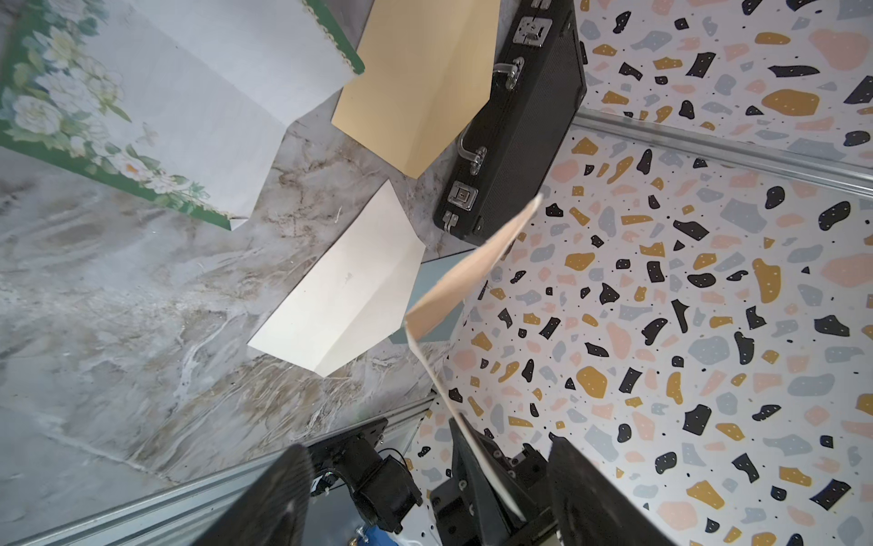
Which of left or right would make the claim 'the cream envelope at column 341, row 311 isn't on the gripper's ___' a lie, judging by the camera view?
Left.

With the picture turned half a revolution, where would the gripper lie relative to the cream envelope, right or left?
Left.

